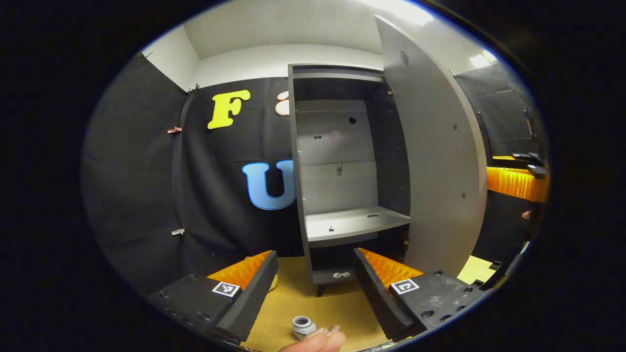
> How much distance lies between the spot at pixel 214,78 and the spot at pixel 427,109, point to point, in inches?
Approx. 54.5 inches.
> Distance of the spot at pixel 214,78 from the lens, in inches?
Approx. 32.7 inches.
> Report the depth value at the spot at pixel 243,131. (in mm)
Approx. 860 millimetres.
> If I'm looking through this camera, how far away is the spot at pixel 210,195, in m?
Approx. 0.801 metres.
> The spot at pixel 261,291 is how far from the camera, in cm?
Approx. 8.6 centimetres.
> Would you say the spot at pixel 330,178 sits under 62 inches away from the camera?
Yes.
